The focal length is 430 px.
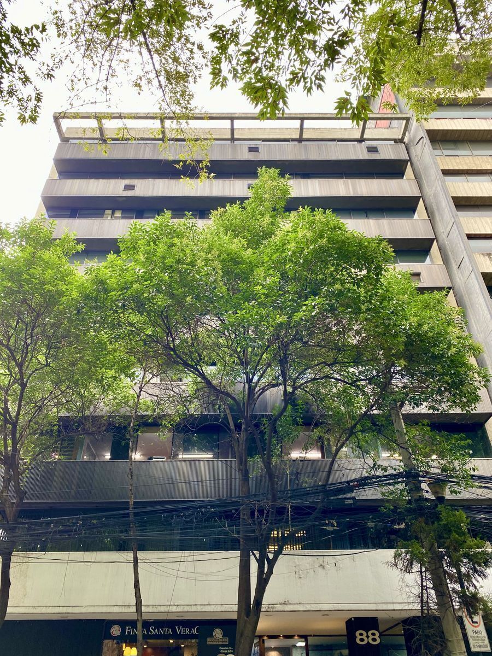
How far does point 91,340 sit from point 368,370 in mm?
7442

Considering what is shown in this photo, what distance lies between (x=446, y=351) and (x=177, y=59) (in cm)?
900

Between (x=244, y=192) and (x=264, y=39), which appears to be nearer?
(x=264, y=39)

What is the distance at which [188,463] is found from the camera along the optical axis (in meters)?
15.2

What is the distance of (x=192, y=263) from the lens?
10.1m

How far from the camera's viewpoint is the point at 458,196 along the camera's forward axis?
21750mm

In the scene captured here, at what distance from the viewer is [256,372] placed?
10.8 metres

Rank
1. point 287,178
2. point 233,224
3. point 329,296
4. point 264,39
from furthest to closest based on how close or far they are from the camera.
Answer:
1. point 287,178
2. point 233,224
3. point 329,296
4. point 264,39

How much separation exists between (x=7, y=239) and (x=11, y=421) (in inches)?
200

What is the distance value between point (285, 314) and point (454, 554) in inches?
234

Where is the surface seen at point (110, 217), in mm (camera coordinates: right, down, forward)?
(-7346, -6010, 23172)

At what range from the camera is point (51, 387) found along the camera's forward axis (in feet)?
44.0

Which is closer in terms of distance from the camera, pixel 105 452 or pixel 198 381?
pixel 198 381

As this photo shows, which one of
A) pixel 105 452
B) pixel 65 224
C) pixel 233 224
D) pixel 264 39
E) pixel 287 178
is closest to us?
pixel 264 39

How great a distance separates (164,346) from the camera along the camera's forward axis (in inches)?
414

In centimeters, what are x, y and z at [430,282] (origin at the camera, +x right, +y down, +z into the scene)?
(871, -216, 2016)

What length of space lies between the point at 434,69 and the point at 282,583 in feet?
44.1

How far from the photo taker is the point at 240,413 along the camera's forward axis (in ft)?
36.2

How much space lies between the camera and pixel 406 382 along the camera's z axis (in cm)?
1200

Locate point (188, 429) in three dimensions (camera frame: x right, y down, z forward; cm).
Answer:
(-229, 404, 1692)

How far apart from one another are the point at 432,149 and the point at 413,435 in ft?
59.8

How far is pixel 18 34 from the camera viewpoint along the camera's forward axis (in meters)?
4.22

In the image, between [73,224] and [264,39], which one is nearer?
[264,39]
